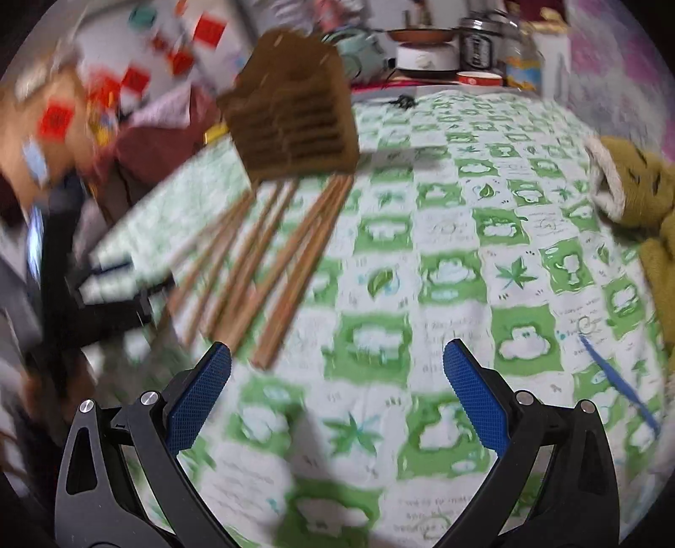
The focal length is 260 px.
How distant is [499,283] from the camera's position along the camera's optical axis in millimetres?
144

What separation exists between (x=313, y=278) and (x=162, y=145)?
69.29 inches

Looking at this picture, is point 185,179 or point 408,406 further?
point 185,179

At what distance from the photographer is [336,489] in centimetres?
8.8

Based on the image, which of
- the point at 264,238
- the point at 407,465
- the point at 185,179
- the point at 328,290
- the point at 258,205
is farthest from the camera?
the point at 185,179

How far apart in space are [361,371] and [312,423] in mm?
38

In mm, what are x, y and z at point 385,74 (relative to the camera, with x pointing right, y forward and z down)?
(171, 736, -705)

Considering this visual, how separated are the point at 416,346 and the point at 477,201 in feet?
0.491

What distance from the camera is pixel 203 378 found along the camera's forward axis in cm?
8.0

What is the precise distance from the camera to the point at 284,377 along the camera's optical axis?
0.452 feet

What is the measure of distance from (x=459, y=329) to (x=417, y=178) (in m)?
0.176

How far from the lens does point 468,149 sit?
0.280 meters

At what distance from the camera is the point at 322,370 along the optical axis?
0.136m

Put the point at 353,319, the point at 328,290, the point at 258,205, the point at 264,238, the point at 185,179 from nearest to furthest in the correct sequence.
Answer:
1. the point at 353,319
2. the point at 328,290
3. the point at 264,238
4. the point at 258,205
5. the point at 185,179

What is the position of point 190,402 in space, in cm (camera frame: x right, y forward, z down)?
(-4.9, 6.8, 4.4)

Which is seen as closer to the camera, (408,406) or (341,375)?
(408,406)

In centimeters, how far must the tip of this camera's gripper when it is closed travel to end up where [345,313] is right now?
3.2

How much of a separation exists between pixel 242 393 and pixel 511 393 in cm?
13.8

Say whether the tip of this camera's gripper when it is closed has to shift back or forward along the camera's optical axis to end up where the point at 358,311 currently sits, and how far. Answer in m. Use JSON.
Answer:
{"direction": "forward", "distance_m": 0.030}

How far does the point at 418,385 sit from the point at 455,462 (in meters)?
0.045

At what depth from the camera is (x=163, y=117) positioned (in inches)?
47.11

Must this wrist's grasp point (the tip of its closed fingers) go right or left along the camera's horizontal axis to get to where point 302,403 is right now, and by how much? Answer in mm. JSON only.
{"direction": "left", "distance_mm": 20}

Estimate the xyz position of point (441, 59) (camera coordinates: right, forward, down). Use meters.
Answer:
(0.330, 0.577, -0.672)

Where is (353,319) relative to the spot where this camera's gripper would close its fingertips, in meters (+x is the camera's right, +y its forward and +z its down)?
(0.008, 0.027, -0.006)

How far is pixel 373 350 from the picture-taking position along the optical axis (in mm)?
138

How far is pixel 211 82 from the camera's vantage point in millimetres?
2086
